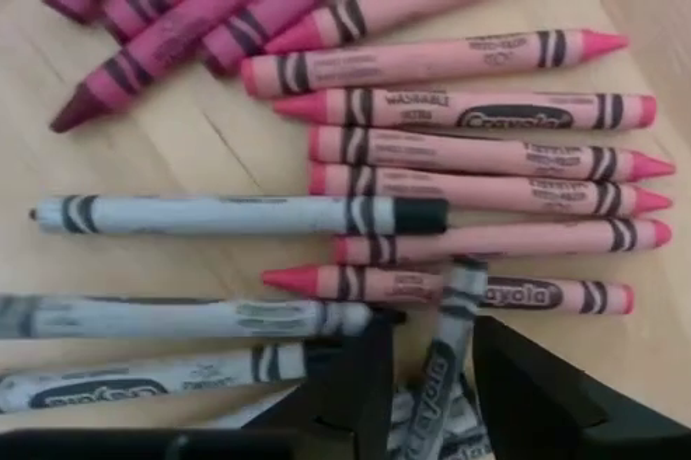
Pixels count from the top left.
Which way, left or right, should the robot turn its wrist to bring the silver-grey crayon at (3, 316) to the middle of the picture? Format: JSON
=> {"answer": "left"}
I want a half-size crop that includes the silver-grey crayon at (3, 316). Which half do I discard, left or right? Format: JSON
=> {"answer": "right"}
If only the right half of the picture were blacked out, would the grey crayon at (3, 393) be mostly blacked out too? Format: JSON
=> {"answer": "no"}
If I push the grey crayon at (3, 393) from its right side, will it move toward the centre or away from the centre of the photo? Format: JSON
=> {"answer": "away from the centre"}
